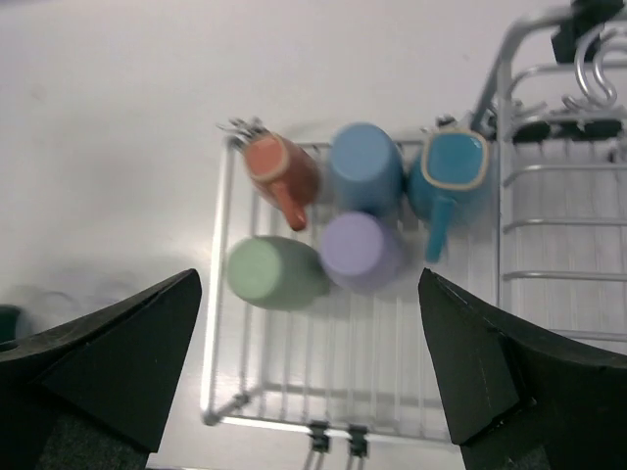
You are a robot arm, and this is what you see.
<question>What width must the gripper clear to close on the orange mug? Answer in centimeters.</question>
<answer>roughly 6.0 centimeters</answer>
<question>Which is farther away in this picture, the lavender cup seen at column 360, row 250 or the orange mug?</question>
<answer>The more distant is the orange mug.</answer>
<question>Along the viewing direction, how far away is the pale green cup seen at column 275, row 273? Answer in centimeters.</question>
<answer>31.7 centimeters or so.</answer>
